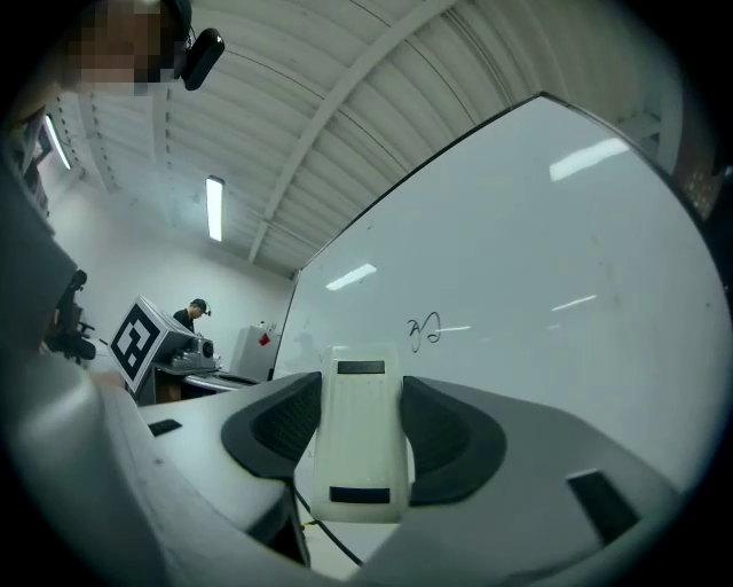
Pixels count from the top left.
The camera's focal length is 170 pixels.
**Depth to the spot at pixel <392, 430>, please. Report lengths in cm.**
8.3cm

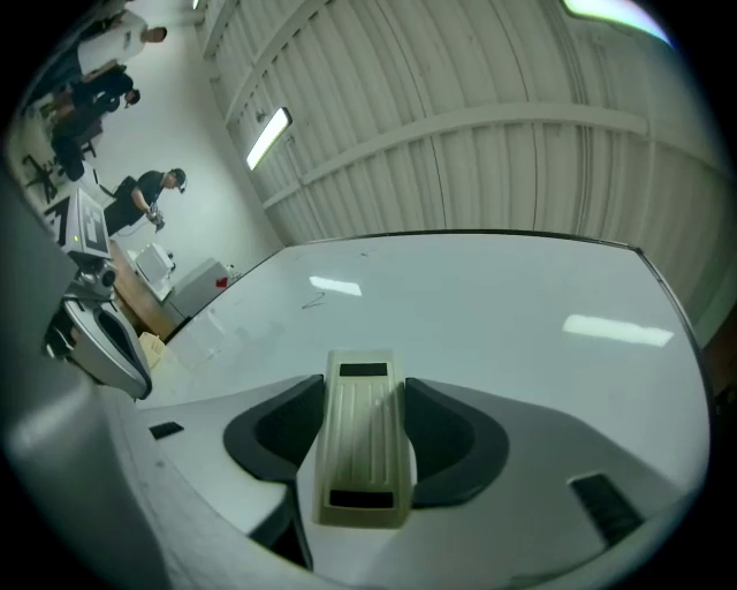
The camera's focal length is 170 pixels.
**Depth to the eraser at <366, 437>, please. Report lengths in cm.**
8.0cm

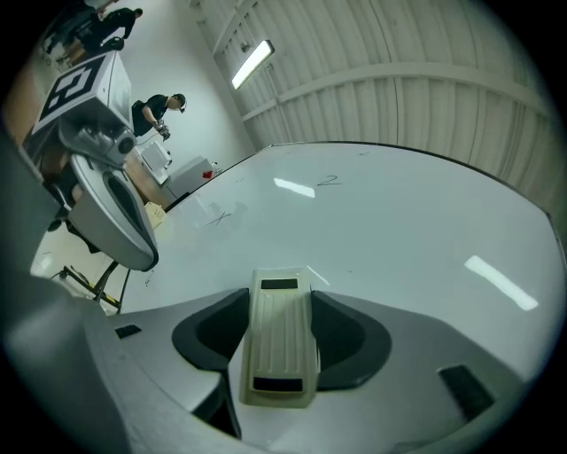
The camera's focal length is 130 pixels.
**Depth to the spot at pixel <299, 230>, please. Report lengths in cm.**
19.2cm

